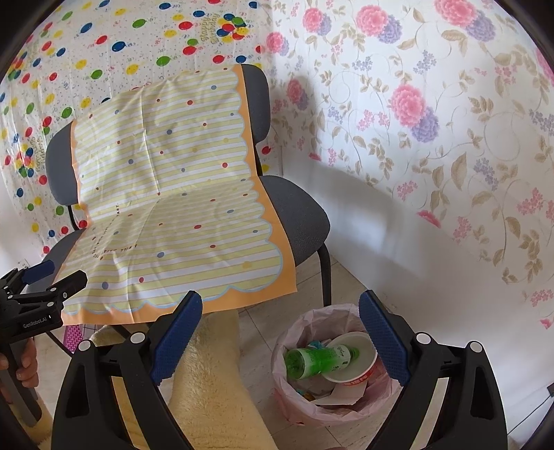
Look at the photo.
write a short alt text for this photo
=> robot gripper view of a room corner with patterned walls
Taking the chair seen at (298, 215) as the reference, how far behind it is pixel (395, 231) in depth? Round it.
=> 0.18 m, approximately.
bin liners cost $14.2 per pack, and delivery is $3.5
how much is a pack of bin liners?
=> $14.2 per pack
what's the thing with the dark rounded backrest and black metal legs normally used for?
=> it's normally used for sitting on.
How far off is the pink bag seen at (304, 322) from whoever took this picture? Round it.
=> Approximately 0.44 m.
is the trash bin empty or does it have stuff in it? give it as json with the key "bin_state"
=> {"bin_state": "has stuff in it"}
